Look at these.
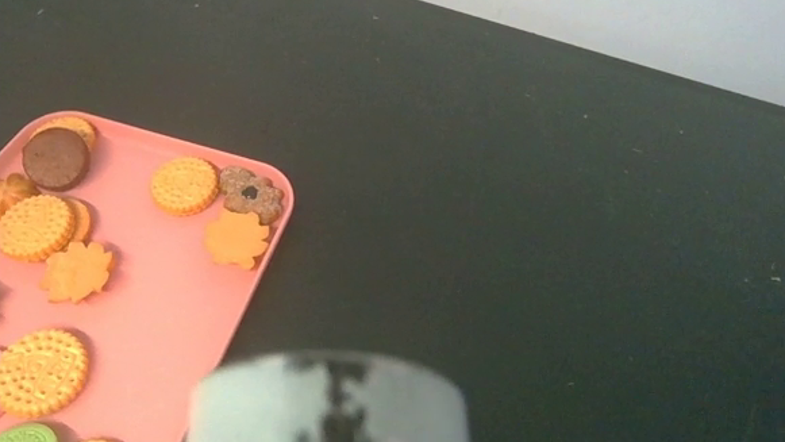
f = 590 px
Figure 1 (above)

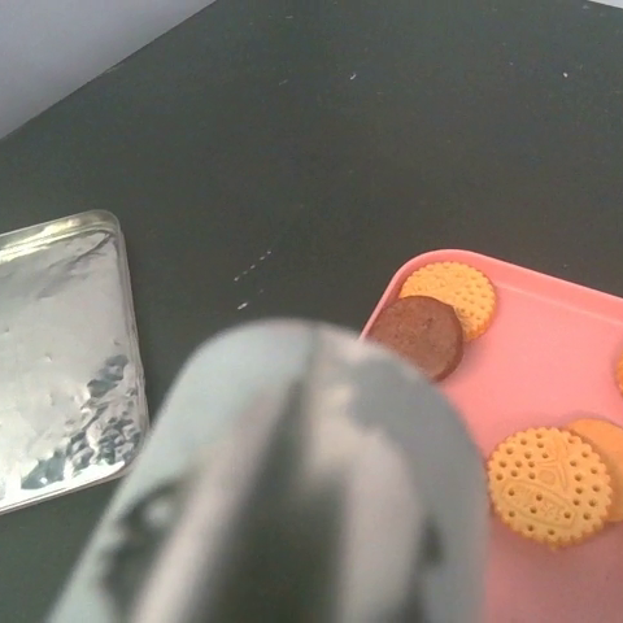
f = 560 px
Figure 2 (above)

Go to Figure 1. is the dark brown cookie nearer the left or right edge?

Left

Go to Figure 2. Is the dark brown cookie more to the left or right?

Right

